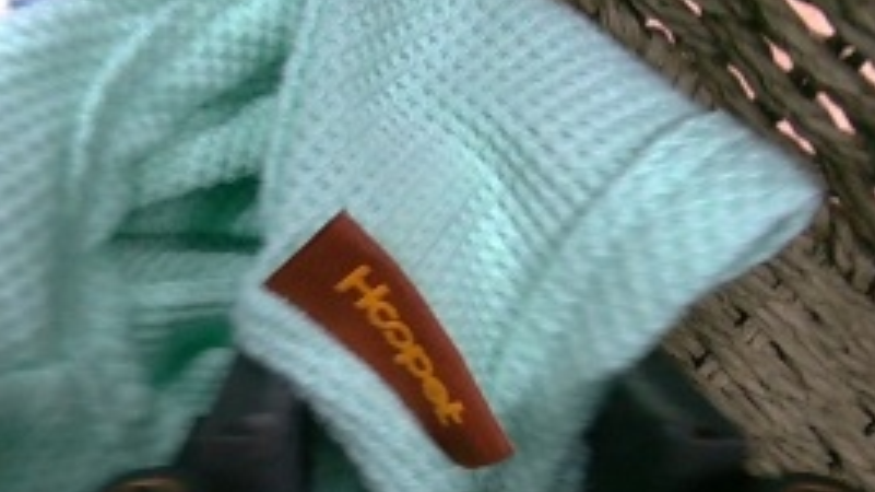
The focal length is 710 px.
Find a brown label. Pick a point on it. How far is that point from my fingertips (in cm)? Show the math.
Where the fingertips would meet: pixel (437, 378), depth ~ 11.4 cm
Brown label: pixel (391, 342), depth ~ 9.0 cm
Ahead = object depth - fingertip depth = 9.0 - 11.4 = -2.4 cm
Right of the fingertips ~ -0.8 cm
Down from the fingertips ~ -0.6 cm
Straight-line distance = sqrt(ahead**2 + right**2 + down**2) = sqrt((-2.4)**2 + (-0.8)**2 + (-0.6)**2) = 2.6 cm
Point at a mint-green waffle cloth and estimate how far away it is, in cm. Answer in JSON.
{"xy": [466, 119], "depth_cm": 9.4}
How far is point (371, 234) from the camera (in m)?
0.09
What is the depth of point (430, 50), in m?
0.10
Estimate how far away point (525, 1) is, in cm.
9.4
